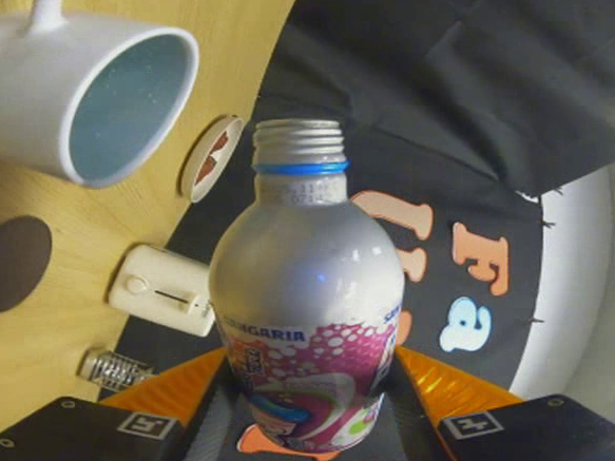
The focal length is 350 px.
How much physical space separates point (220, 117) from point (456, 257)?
0.826m

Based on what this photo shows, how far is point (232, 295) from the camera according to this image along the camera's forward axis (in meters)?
0.098

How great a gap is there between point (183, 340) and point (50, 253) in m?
0.599

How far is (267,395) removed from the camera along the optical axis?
109 mm

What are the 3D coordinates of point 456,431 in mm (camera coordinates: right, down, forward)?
(39, 60, 69)

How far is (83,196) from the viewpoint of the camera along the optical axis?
0.260m

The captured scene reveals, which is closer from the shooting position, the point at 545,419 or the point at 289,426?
the point at 545,419

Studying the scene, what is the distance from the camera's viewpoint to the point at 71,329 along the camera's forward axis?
1.148ft

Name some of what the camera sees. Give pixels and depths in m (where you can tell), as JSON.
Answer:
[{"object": "white cup", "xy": [57, 94]}, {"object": "round coaster", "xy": [210, 157]}, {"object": "bottle", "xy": [308, 279], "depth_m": 0.091}, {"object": "dark round mat", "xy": [8, 262], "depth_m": 0.173}]

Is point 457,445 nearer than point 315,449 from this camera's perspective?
Yes

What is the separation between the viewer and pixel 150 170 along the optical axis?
39.4 centimetres

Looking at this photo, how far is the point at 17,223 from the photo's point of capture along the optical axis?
0.171m

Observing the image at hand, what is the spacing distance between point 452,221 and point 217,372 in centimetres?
104.4

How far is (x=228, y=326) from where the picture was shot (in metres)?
0.104

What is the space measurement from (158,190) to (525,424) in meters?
0.507

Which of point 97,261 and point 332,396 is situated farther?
point 97,261

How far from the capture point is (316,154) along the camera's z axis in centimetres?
9.5

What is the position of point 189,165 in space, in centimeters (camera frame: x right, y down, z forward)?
(-18.5, -11.8, 51.1)
